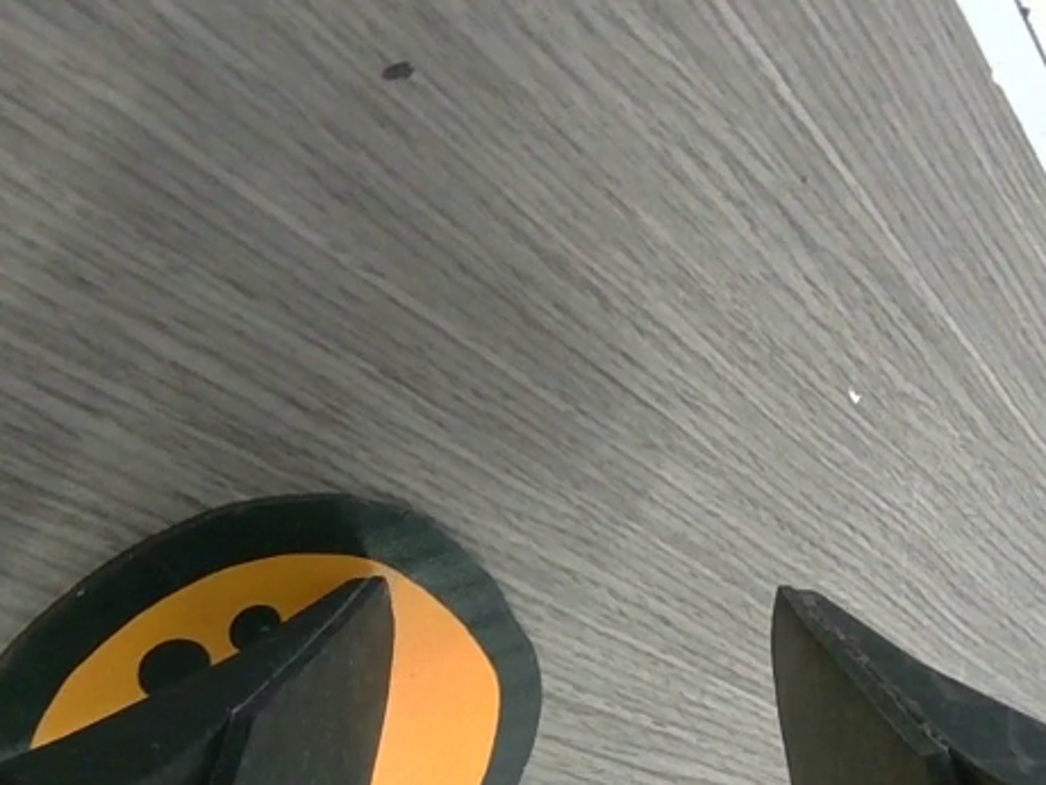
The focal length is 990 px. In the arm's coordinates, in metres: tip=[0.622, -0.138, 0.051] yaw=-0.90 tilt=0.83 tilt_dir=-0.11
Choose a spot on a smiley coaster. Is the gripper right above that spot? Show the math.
Smiley coaster: at (198, 590)
Where the gripper would land: (492, 560)
Offset right in the picture ≈ -0.048 m
Offset up in the picture ≈ 0.007 m, after correcting for the viewing angle (in raw pixels, the point is below the landing spot)
Picture right, in the arm's axes = (cos(yaw), sin(yaw)) = (cos(-0.90), sin(-0.90)) = (0.622, -0.783)
Picture up, in the arm's axes = (-sin(yaw), cos(yaw)) = (0.783, 0.622)
Move = offset right * picture right + offset up * picture up = -0.048 * (0.622, -0.783) + 0.007 * (0.783, 0.622) = (-0.024, 0.042) m
Target = tip + move = (0.622, -0.138) + (-0.024, 0.042) = (0.598, -0.096) m
Length of the move = sqrt((-0.024)^2 + 0.042^2) = 0.048 m
Lined up (within 0.02 m)? 0.048 >= 0.02, so no
